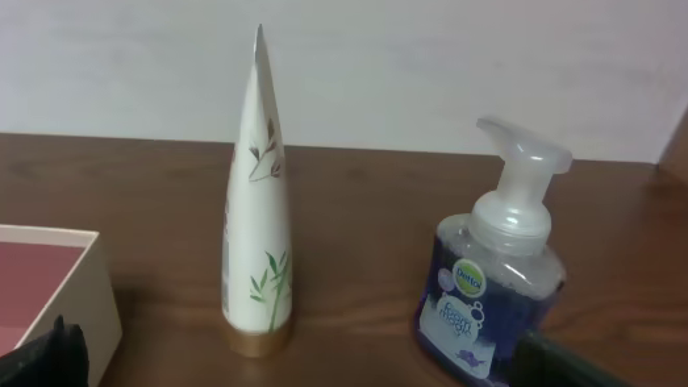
1. would 200 millimetres of forward travel leave the gripper short of the soap bottle near 493,300
Nope.
2. How far away is the white tube near 255,221 from the hand's fingertips? Tell me briefly.
The distance from the fingertips to the white tube near 255,221 is 155 millimetres.
3. Does the soap bottle near 493,300 sit on the left-hand side of the gripper in this picture?
Nope.
